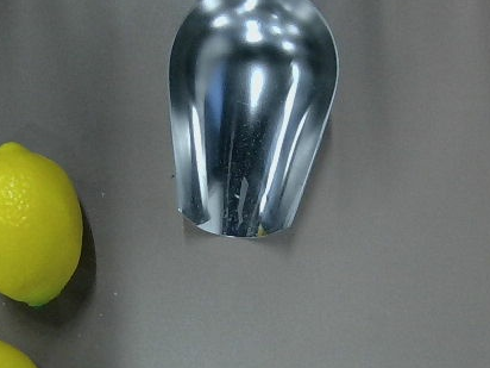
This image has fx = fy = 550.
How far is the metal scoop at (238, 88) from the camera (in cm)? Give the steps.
True size ≈ 9.6 cm
Endpoints: (170, 88), (334, 88)
Size in pixels = 334 - 170 = 164 px
Distance from the camera = focal length · true size / size in pixels = 550 · 9.6 / 164 = 32.2 cm
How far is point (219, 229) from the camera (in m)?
0.35
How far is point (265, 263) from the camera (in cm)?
36.0
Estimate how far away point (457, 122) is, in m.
0.36
